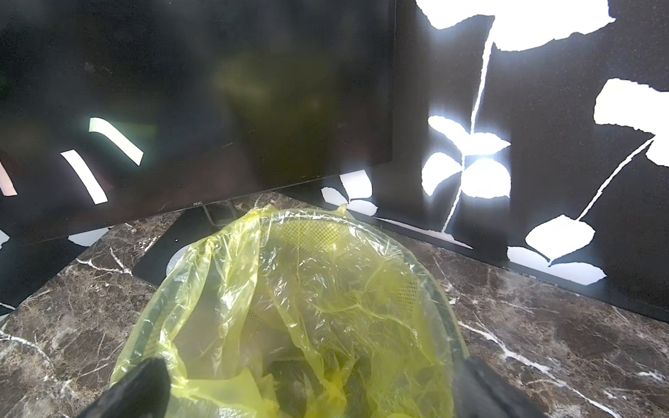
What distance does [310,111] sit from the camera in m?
0.37

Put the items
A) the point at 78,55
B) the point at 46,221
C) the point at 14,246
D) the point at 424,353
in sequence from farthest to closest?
the point at 14,246 → the point at 46,221 → the point at 78,55 → the point at 424,353

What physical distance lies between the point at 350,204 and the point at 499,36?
0.41 m

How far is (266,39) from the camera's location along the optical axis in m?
0.31

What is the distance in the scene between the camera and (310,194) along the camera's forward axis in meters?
0.71

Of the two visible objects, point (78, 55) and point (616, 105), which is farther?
point (616, 105)

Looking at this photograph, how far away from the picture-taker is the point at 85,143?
1.099 feet

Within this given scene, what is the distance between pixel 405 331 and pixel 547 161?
0.34m

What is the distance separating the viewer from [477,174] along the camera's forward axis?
0.51 m

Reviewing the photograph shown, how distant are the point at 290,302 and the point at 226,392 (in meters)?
0.12

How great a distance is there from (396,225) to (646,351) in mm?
395

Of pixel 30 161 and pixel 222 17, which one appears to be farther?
pixel 30 161

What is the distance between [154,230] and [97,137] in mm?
354

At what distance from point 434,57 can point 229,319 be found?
1.354 feet

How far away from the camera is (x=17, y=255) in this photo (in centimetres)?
52.1

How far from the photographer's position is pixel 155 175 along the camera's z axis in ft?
1.25

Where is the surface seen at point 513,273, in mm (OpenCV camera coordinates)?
(312, 107, 549)

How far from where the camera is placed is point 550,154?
1.434 feet

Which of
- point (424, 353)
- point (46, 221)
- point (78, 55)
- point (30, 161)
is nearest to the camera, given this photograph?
point (424, 353)

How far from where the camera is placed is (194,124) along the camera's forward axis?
35.1 centimetres

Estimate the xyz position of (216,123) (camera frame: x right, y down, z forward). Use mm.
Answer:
(-151, -101, 355)

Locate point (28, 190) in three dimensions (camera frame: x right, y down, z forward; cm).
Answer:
(-41.7, -2.3, 35.5)
